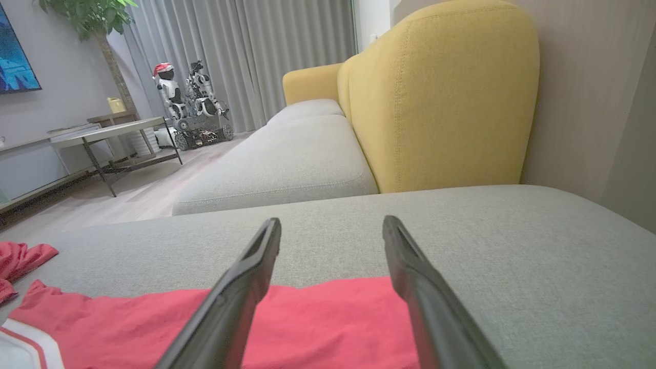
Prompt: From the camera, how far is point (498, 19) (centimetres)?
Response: 43.6

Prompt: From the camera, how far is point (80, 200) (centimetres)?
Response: 187.1

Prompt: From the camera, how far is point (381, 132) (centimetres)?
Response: 59.5

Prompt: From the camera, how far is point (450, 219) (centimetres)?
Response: 33.9

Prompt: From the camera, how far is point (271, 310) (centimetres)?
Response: 21.5

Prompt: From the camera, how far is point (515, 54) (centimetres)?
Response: 44.6

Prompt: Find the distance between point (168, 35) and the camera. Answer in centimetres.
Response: 313.6

